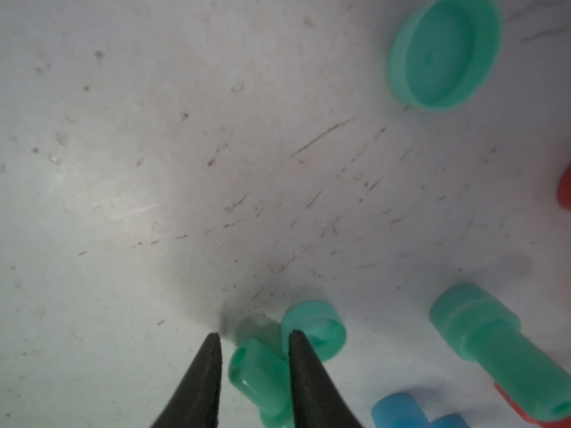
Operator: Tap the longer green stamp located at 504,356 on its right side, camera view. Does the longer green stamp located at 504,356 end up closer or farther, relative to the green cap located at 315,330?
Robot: closer
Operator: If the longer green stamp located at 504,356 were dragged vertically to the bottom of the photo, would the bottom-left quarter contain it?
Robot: no
